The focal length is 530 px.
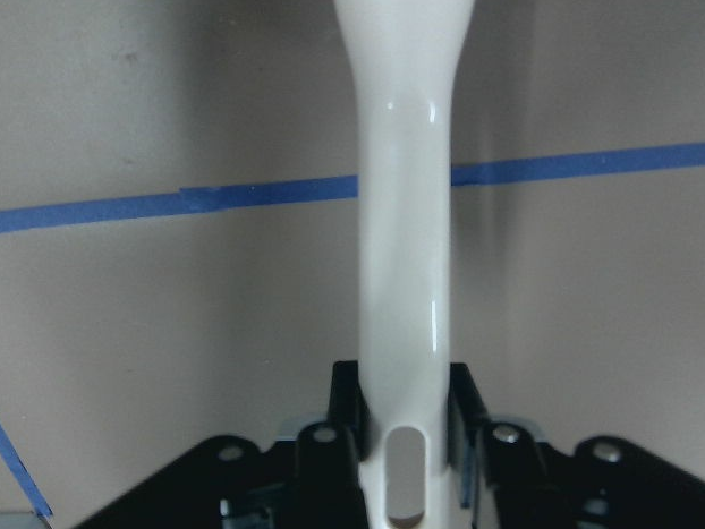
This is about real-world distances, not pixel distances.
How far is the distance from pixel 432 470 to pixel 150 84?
16.9 centimetres

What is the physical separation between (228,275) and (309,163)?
0.217 ft

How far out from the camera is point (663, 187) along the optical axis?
0.219 m

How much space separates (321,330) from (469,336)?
0.072 metres

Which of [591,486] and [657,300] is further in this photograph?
[657,300]

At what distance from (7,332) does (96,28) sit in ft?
0.510

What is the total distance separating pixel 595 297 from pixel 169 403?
0.726ft

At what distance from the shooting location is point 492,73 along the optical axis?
198mm

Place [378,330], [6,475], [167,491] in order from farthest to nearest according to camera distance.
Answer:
[6,475] → [378,330] → [167,491]

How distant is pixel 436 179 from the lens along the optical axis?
13.4cm

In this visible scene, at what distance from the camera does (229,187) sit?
8.73 inches

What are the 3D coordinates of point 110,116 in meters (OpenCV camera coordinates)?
(-0.094, -0.058, 0.208)

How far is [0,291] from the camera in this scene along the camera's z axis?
0.815 feet

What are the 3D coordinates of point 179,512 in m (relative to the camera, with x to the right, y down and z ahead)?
(-0.028, 0.041, 0.088)

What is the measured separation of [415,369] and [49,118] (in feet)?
0.573

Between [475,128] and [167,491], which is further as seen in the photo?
[475,128]

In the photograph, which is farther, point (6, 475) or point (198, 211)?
point (6, 475)

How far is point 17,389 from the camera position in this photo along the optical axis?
27.8cm

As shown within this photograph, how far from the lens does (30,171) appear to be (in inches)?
8.65

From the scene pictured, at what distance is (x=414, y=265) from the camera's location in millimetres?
134

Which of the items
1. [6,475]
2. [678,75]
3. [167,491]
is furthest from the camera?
[6,475]

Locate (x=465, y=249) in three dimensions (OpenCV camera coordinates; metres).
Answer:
(0.050, -0.007, 0.235)

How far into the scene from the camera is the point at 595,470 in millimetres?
102
